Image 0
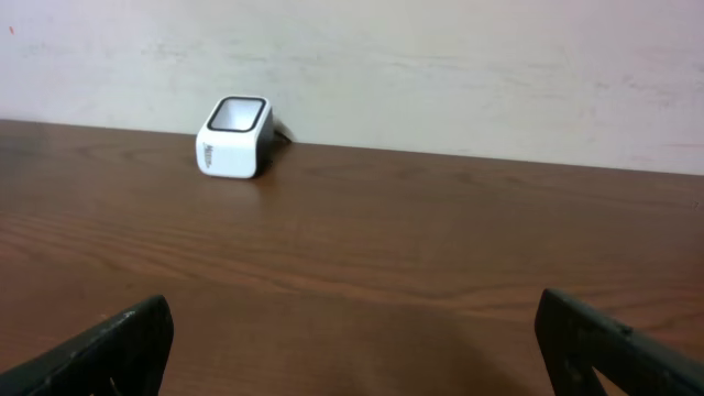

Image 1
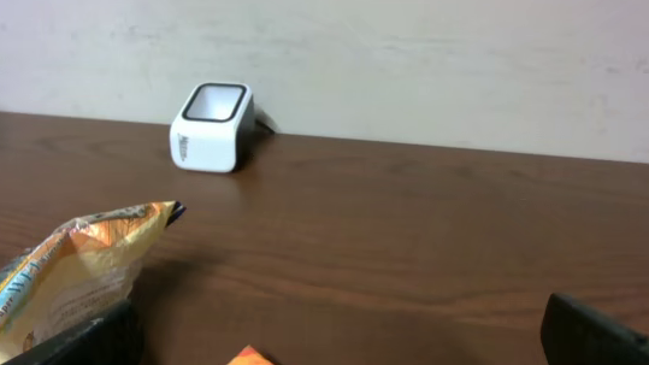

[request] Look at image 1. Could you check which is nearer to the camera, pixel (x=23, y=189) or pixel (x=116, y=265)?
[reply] pixel (x=116, y=265)
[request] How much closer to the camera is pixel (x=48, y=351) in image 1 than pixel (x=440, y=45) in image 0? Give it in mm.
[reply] 437
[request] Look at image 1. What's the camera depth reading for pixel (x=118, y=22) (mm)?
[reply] 584
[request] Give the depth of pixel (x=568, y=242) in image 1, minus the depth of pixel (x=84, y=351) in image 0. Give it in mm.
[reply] 314
